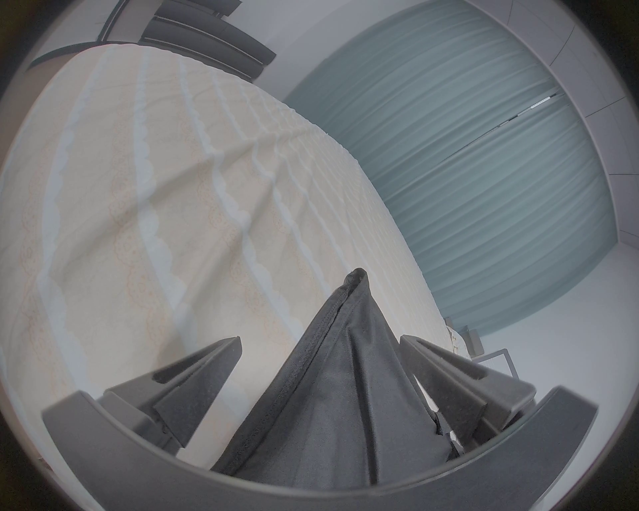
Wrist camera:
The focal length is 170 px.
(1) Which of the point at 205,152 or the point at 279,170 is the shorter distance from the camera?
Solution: point at 205,152
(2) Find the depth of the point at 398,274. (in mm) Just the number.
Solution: 533
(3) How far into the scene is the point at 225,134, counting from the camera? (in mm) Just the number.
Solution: 191
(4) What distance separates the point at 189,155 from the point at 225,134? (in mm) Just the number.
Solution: 88
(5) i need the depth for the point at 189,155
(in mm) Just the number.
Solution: 134
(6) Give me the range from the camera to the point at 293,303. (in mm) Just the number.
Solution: 164
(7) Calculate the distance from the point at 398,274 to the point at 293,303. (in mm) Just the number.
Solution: 468
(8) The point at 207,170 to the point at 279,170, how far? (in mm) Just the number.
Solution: 123
